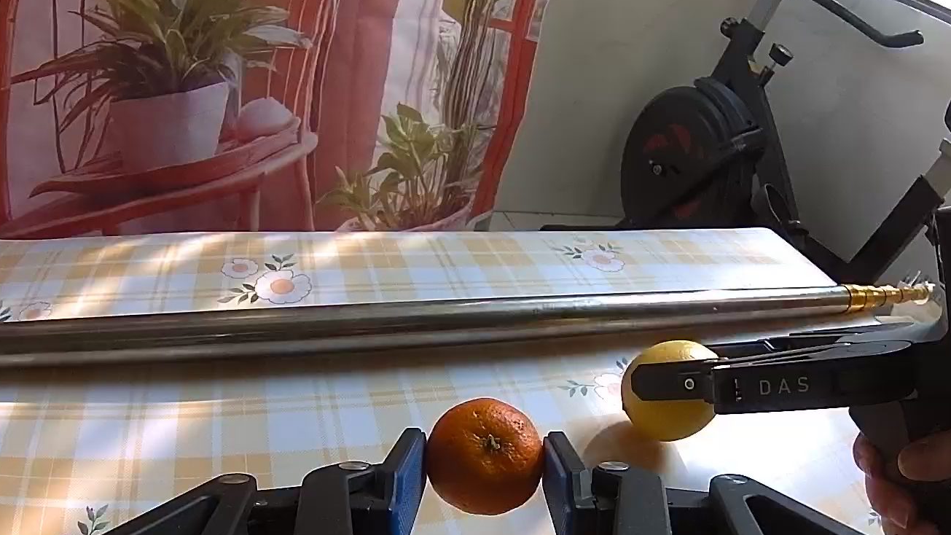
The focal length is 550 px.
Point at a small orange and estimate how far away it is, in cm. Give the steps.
Pixel: (486, 447)
Edges: (481, 514), (489, 397)
Size in pixels = √((489 - 481)² + (514 - 397)²) = 117 px
True size ≈ 3.1 cm
Depth = focal length × true size / size in pixels = 550 × 3.1 / 117 = 14.6 cm
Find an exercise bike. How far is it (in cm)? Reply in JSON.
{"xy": [710, 149], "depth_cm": 114.4}
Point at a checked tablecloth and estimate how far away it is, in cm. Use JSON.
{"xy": [127, 440], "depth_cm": 22.3}
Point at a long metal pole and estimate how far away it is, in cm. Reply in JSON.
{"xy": [375, 323], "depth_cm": 29.9}
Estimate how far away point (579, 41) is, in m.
1.30
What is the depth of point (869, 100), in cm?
98.6
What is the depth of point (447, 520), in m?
0.23
